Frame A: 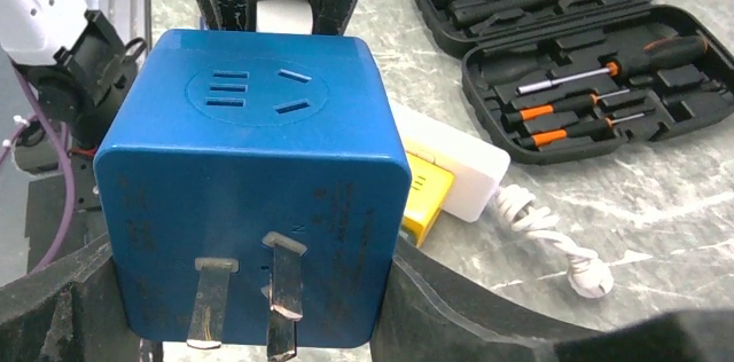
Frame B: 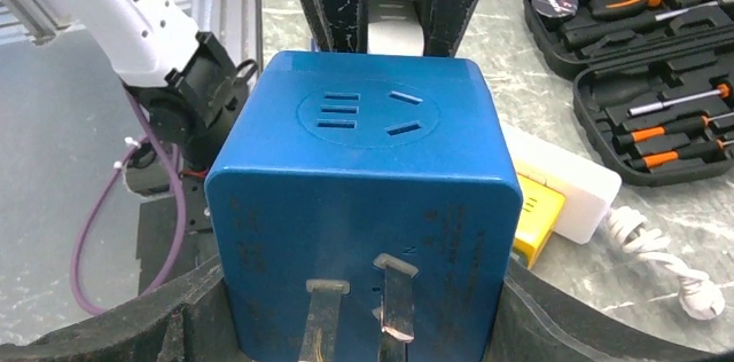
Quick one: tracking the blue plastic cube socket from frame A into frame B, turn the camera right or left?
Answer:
right
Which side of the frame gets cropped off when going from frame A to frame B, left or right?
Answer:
right
